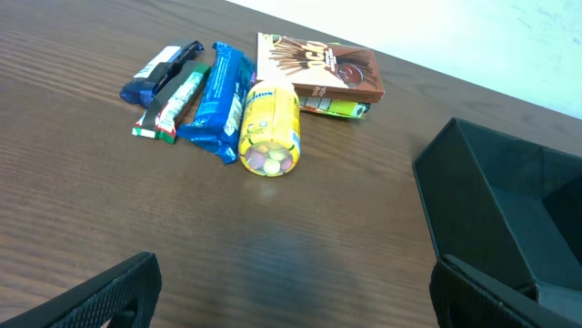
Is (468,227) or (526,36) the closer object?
(468,227)

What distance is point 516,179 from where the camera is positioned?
34.9 cm

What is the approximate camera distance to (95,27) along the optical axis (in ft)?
1.208

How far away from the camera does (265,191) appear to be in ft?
0.917

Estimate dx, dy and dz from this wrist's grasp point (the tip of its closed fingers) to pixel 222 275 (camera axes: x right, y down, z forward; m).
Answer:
(-0.052, 0.048, 0.122)

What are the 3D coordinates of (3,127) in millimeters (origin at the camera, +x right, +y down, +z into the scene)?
(-241, -31, 243)

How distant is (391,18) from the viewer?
559mm

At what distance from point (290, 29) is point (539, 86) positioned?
568mm

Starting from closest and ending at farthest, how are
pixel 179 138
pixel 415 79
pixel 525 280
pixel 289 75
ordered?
pixel 525 280
pixel 179 138
pixel 289 75
pixel 415 79

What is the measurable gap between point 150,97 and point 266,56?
12.8cm

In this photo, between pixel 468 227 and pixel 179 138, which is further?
pixel 179 138

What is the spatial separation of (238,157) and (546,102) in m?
0.758

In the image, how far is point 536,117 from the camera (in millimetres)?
606

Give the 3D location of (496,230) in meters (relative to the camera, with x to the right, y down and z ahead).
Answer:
(0.153, 0.049, 0.221)

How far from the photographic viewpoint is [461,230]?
254 millimetres

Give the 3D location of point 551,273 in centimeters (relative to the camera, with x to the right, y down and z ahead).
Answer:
(27.7, 11.7, 31.4)

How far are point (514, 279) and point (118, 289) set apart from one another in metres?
0.235

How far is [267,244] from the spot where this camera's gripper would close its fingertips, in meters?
0.154

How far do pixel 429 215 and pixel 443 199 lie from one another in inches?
1.18

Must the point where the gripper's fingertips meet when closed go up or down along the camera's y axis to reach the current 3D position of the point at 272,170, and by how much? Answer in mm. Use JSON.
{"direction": "up", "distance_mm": 28}

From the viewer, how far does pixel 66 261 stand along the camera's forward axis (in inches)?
7.65

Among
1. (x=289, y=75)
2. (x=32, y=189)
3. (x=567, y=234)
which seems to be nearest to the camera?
(x=32, y=189)

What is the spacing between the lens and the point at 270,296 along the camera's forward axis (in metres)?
0.218

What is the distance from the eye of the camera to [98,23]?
1.234 feet

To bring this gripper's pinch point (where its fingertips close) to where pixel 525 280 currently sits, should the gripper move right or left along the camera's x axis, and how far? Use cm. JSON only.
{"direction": "right", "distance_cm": 15.2}

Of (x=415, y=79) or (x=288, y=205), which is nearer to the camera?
(x=288, y=205)

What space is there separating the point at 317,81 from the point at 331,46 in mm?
60
